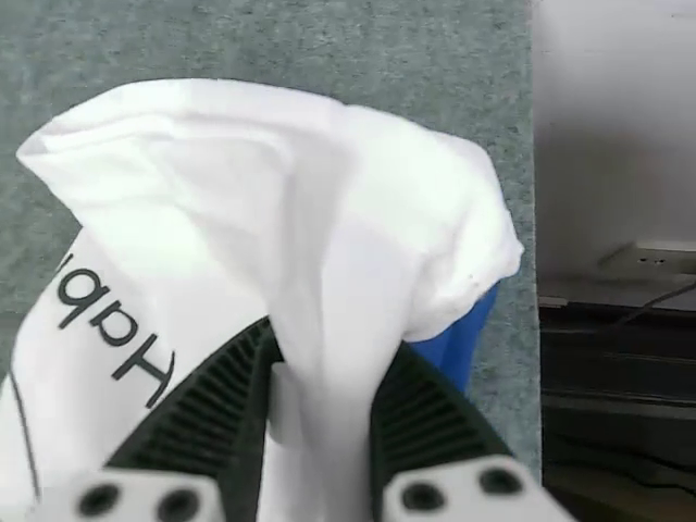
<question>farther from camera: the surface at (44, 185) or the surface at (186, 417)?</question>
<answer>the surface at (44, 185)</answer>
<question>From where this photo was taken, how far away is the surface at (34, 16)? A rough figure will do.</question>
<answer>~274 millimeters</answer>
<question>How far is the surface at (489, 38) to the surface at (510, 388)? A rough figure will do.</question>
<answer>~168 millimeters</answer>
